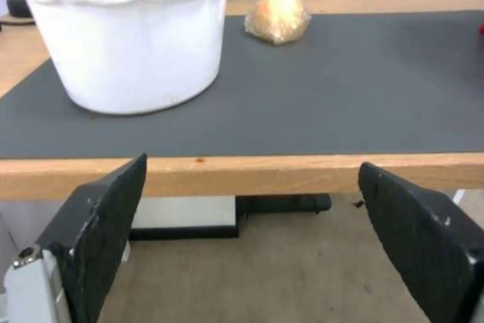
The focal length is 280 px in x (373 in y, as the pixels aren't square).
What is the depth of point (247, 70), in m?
0.38
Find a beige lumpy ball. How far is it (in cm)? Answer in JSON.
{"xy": [279, 19], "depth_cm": 42.0}
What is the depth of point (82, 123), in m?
0.29
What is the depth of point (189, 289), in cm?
105.2
